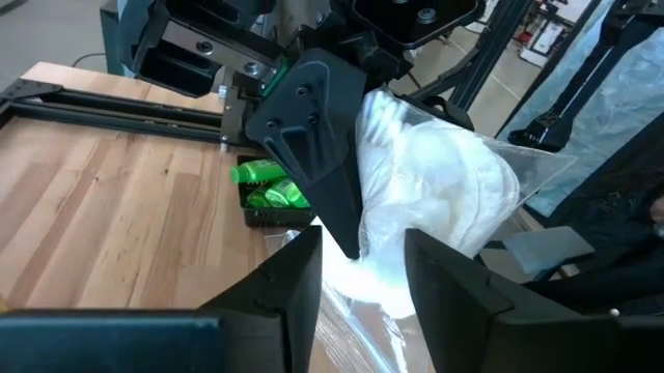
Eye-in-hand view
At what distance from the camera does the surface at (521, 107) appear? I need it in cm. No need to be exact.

approx. 252 centimeters

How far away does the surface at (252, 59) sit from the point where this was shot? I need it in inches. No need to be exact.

approx. 5 inches

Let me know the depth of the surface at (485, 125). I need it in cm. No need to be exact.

approx. 320 centimeters

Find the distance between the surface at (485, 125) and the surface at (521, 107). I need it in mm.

approx. 684 millimeters

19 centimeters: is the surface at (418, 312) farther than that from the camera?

nope

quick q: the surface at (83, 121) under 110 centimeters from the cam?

yep

